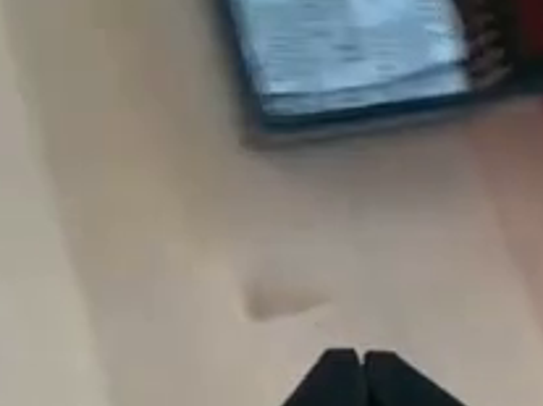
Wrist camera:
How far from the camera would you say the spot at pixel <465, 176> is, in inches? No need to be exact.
12
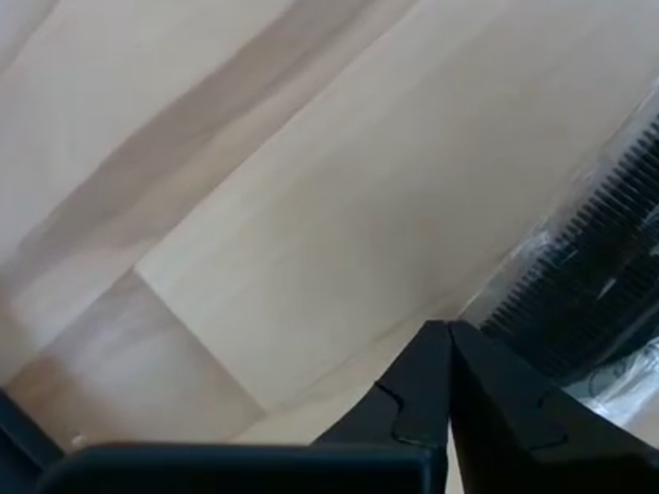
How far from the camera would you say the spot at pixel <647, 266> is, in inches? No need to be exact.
3
